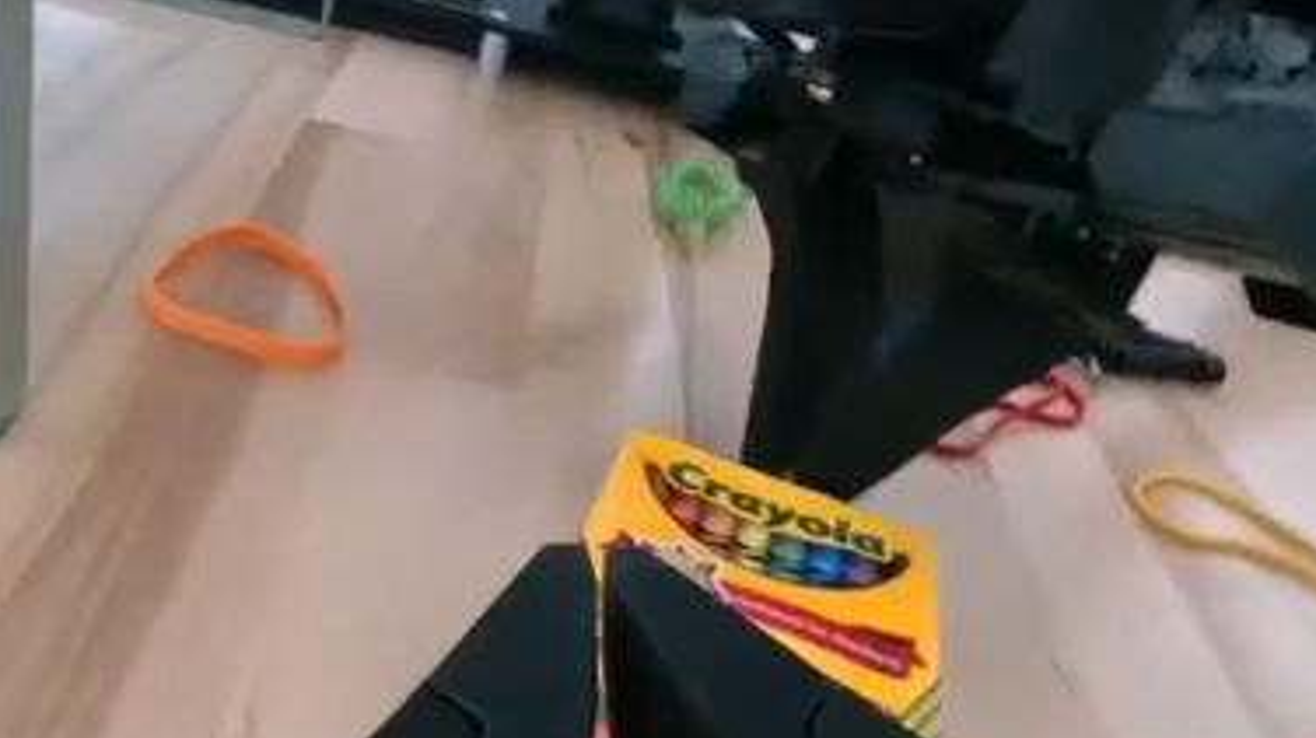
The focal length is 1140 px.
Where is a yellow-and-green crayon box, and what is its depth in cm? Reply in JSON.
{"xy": [813, 568], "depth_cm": 22.7}
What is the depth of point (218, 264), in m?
0.330
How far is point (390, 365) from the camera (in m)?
0.306
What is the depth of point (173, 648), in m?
0.213
